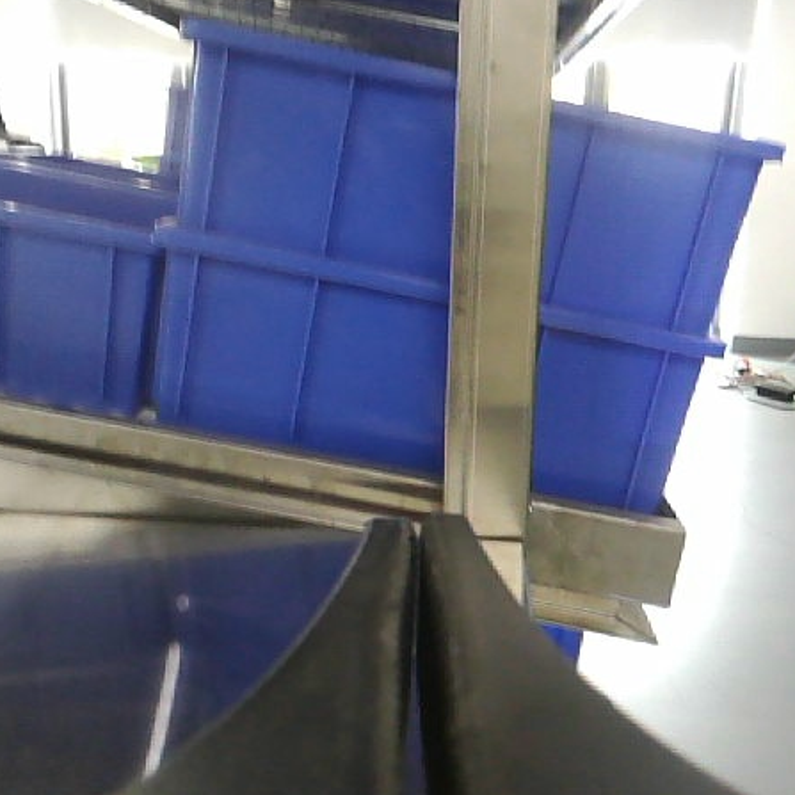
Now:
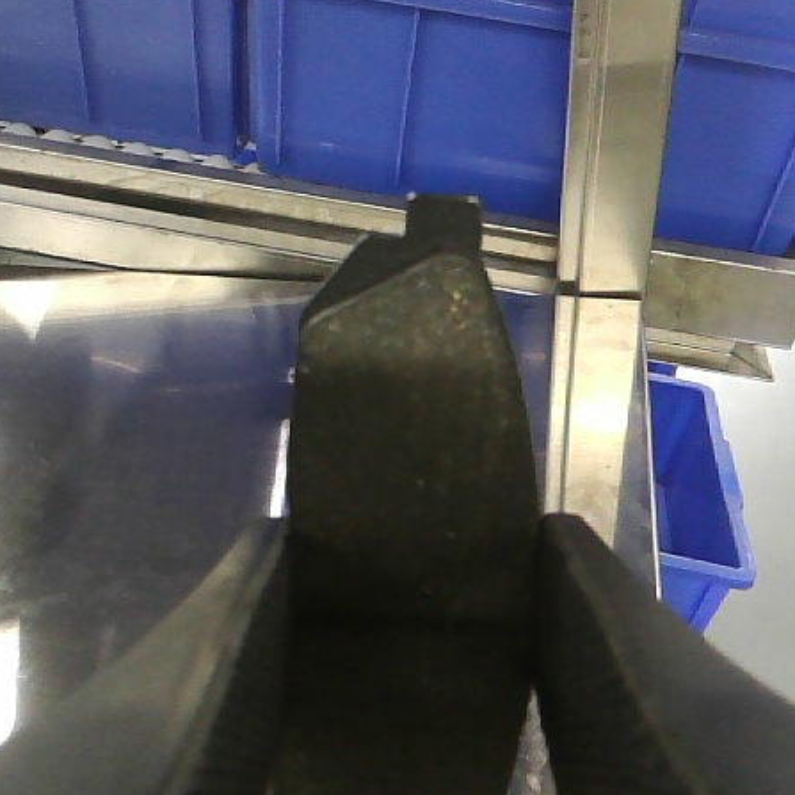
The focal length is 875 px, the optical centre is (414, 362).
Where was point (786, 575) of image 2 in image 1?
out of view
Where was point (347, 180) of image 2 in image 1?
[243, 434]
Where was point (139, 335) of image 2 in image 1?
[7, 564]
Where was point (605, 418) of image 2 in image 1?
hidden
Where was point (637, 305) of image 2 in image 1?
[520, 547]
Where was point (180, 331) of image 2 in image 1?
[52, 561]
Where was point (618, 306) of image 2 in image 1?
[501, 548]
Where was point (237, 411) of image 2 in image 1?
[103, 631]
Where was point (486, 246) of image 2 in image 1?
[374, 496]
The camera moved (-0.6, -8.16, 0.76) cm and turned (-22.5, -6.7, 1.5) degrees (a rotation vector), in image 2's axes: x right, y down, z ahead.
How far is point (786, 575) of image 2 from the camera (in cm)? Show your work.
In image 1: out of view, so can't triangulate
Depth ≈ 151.1 cm
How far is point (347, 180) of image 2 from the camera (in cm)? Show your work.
In image 1: (243, 434)
Lens distortion: small
Corrected for the turn = (243, 434) rotated by (22.5, 6.7, -1.5) degrees = (341, 86)
Disparity in y = 86 − 180 = -94 px
Pixels from centre = 86 − 362 = -276 px
Depth = (focal length × move down − pixels from centre × move ahead) ÷ disparity = (875 × (-8.16) − (-276) × 0.76) ÷ (-94) = (-7140 − (-209.76)) ÷ (-94) = -6930.24 ÷ (-94) = 73.7 cm
